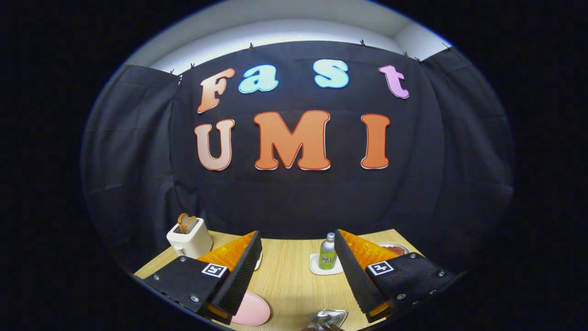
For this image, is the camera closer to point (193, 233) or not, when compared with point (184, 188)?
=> Yes.
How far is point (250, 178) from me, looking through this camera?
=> 73.5 cm.
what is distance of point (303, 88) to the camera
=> 62.2 cm.
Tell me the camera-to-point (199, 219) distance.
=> 52.0 cm.
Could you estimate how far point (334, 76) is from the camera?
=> 59.2 cm.
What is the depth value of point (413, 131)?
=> 58.5 cm.
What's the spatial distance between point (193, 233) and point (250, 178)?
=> 42.2 cm.
